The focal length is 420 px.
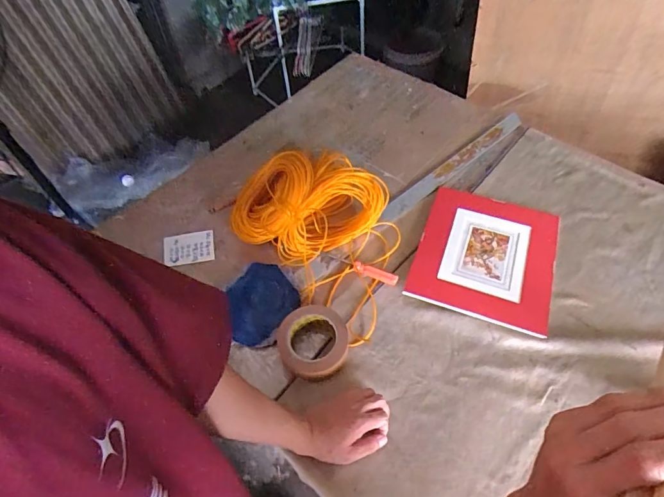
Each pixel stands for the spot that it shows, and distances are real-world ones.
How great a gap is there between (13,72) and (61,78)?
0.171m

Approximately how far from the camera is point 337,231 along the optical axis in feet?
2.785

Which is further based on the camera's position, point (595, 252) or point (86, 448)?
point (595, 252)

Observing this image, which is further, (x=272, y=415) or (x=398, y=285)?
(x=398, y=285)

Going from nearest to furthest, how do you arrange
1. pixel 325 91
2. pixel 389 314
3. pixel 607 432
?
1. pixel 607 432
2. pixel 389 314
3. pixel 325 91

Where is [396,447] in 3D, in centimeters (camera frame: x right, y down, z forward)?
(9.6, 29.7, 62.9)

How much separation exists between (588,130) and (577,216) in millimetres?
588

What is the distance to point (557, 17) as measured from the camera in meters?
1.105

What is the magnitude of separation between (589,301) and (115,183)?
2.043 metres

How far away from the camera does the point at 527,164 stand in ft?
3.091

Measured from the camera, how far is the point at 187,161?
6.931 feet

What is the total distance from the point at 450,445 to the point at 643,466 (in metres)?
0.444

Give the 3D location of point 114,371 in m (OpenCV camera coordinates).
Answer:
(-0.150, 0.085, 0.290)

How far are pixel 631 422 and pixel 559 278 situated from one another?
1.888ft

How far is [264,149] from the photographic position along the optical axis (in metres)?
1.039

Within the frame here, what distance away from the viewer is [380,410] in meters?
0.629

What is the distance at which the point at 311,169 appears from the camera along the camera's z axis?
2.712ft

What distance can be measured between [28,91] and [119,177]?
500 millimetres

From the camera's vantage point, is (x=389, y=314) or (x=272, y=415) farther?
(x=389, y=314)

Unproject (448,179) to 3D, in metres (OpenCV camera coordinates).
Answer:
(0.256, -0.152, 0.920)

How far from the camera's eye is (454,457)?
615mm

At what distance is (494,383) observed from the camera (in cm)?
67.1

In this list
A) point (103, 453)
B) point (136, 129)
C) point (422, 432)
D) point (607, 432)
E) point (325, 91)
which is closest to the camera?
point (607, 432)
